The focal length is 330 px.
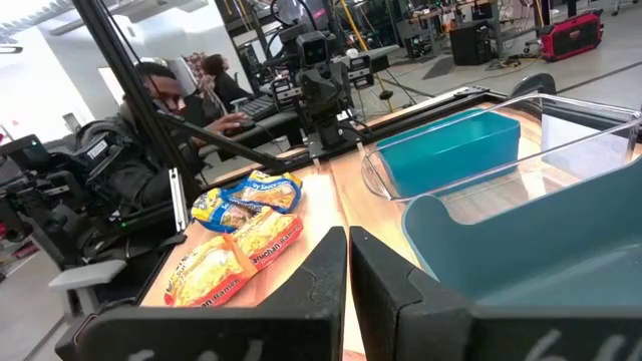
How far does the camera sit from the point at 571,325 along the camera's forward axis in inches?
1.29

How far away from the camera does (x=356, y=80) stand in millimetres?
594

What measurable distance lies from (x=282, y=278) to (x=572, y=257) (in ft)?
1.01

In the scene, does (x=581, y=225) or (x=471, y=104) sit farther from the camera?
(x=471, y=104)

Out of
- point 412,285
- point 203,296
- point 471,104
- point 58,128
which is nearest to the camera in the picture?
point 412,285

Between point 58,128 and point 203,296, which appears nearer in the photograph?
point 203,296

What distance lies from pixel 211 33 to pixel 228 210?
13.499 feet

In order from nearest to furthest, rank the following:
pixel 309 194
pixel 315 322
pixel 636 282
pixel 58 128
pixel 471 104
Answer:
pixel 315 322
pixel 636 282
pixel 309 194
pixel 471 104
pixel 58 128

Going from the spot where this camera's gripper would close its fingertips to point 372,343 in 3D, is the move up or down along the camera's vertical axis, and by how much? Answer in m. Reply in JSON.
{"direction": "down", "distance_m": 0.018}

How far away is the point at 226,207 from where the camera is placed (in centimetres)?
55.7

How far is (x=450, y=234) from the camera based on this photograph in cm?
27.2

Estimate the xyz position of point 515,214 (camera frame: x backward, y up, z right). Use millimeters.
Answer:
(-275, -27, 168)

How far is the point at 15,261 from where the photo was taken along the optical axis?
11.007ft

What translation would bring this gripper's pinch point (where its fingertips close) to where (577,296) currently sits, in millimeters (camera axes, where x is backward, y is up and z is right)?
(-154, -75, 201)

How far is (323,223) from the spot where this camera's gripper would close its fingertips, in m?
0.41

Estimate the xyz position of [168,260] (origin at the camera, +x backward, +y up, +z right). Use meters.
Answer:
(-0.585, -0.141, -0.272)

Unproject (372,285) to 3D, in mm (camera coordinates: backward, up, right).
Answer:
(-72, -23, 12)

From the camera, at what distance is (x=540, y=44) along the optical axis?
11.235 ft

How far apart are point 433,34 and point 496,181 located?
5193mm

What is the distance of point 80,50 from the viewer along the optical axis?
3513 mm

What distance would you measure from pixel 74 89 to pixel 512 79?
446.7 centimetres

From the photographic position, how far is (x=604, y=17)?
4.13 m

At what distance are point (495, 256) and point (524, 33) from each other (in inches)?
180.79

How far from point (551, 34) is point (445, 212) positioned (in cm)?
394.5

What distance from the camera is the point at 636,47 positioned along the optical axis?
9.367 ft

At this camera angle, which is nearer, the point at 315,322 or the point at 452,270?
the point at 315,322

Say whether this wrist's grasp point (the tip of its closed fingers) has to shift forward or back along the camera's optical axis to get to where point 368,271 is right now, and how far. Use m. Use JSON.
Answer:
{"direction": "back", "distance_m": 0.035}
